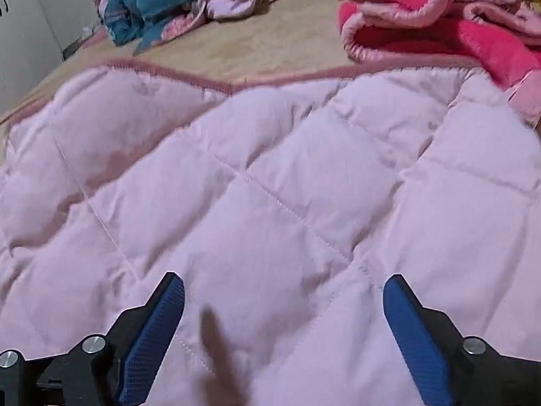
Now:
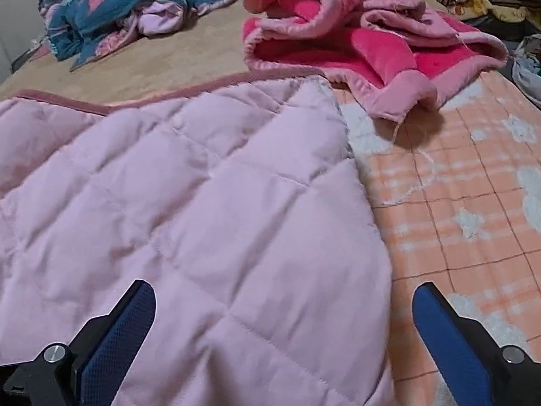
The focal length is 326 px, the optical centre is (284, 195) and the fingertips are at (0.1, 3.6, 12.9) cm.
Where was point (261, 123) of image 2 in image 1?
[440, 118]
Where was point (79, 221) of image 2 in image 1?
[238, 234]
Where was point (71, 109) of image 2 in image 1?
[184, 84]
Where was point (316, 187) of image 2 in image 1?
out of view
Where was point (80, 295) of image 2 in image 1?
[256, 345]
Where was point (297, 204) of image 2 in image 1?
[531, 215]
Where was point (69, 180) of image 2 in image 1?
[204, 175]
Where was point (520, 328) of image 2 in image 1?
out of view
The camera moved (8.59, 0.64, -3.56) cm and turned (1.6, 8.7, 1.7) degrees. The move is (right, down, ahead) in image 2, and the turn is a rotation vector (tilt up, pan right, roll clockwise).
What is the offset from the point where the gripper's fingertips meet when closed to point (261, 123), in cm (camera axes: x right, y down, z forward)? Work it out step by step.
Same point in image 1: (440, 118)
Lens distortion: too large to triangulate
Depth: about 23.3 cm
Right of the camera = (x - centre x) * depth / focal length = (261 - 284) * 23.3 / 326 = -1.6 cm
Down from the camera = (y - centre y) * depth / focal length = (123 - 195) * 23.3 / 326 = -5.1 cm
From the fingertips = (right, down, depth) - fingertips = (-1.6, -5.1, 23.3) - (0.1, 3.6, 12.9) = (-1.7, -8.7, 10.4) cm
Would closing now pinch that exact spot? no
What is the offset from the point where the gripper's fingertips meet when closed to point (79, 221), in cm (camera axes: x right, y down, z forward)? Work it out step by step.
Same point in image 1: (238, 234)
Lens distortion: too large to triangulate
Depth: about 17.6 cm
Right of the camera: about -13.0 cm
Down from the camera: about 1.6 cm
From the fingertips = (right, down, depth) - fingertips = (-13.0, 1.6, 17.6) - (0.1, 3.6, 12.9) = (-13.1, -2.0, 4.7) cm
Would closing now pinch that exact spot? no
